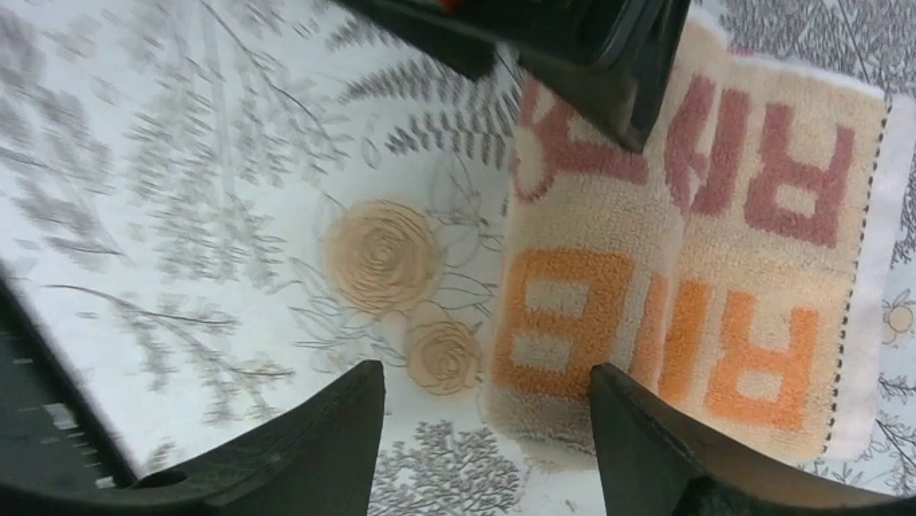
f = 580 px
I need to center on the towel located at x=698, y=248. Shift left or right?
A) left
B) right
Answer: B
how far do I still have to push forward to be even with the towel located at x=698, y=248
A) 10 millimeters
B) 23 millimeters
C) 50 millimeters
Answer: C
